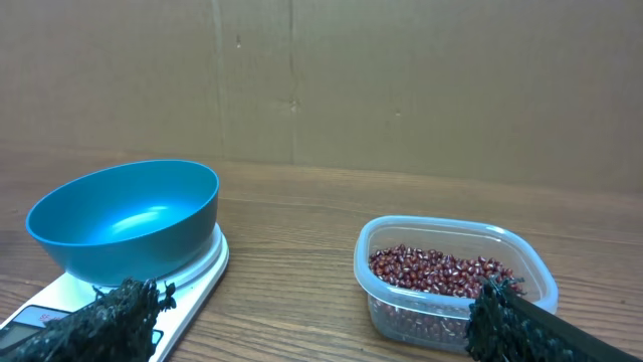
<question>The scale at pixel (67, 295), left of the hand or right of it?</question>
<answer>left</answer>
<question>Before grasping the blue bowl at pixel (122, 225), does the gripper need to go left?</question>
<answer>yes</answer>
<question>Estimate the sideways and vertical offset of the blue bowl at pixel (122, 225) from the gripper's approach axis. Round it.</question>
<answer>23 centimeters to the left, 13 centimeters down</answer>
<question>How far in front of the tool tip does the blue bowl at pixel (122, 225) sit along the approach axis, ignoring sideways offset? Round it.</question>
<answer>25 centimeters</answer>
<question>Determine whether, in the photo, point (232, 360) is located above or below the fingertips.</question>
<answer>below</answer>
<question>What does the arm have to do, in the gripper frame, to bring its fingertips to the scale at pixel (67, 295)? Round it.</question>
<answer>24 centimeters to the left, 16 centimeters down, 16 centimeters forward</answer>
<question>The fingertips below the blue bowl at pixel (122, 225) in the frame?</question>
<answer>yes</answer>
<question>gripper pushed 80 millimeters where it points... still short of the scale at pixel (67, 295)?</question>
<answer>yes</answer>
